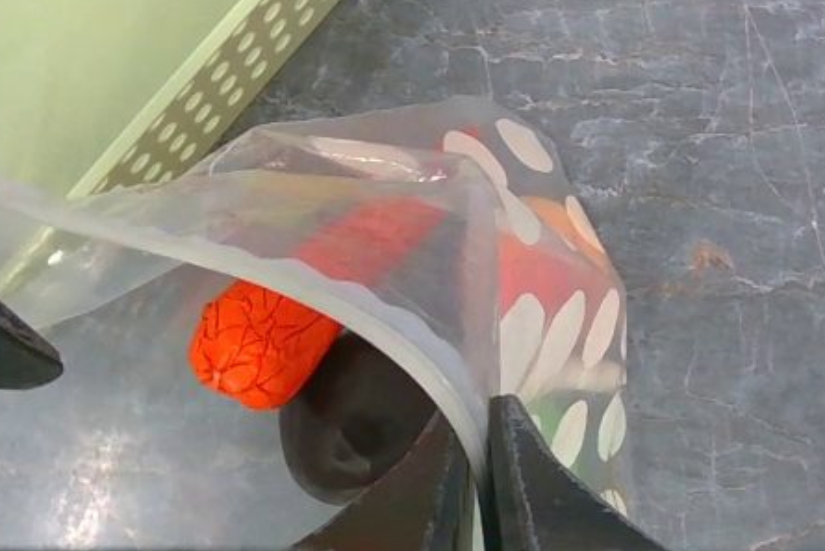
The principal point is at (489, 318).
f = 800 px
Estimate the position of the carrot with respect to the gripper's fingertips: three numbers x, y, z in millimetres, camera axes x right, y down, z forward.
(-71, -9, 99)
